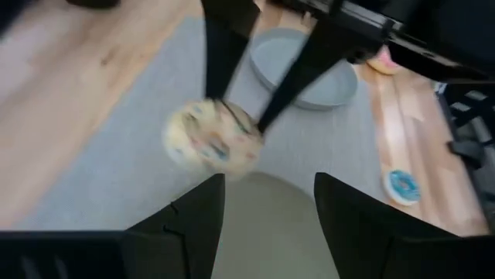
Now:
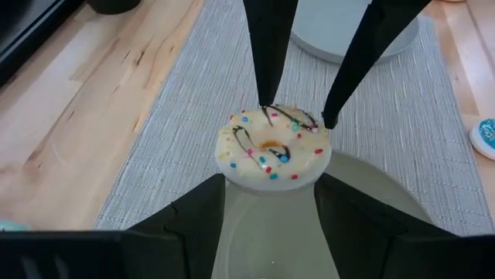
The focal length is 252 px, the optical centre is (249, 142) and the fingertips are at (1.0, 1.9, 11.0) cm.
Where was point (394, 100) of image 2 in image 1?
[331, 141]
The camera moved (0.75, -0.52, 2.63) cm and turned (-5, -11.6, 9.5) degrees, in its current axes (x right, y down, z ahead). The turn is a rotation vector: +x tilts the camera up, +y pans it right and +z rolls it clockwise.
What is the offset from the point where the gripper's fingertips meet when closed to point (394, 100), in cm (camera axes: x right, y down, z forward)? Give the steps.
Match in image 1: (331, 141)
Lens distortion: small
Without the rotation = (331, 141) rotated by (5, 11.6, -9.5) degrees = (390, 98)
Shift in x = 390 - 394 = -4 px, too small to triangulate
Depth by eye ≈ 30.6 cm
Right of the camera ≈ 17.8 cm
Down from the camera ≈ -5.1 cm
From the fingertips = (right, down, depth) - fingertips = (17.8, -5.1, 30.6) - (1.0, 1.9, 11.0) = (16.8, -7.0, 19.6) cm
Between the fingers? no
